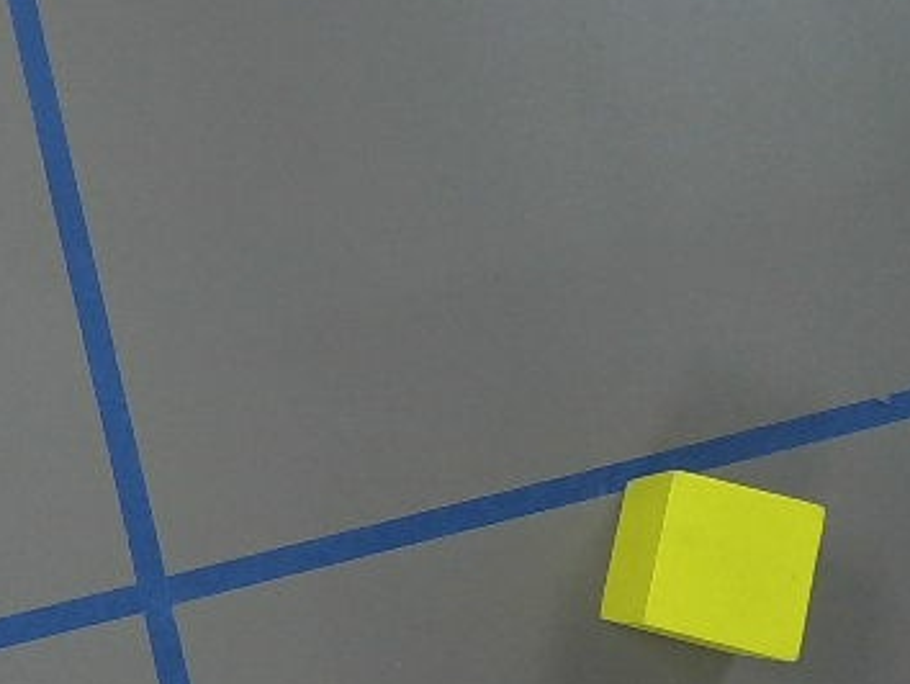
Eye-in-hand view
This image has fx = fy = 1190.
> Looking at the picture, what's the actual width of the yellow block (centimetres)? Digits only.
6.1
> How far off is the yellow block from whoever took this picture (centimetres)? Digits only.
36.7
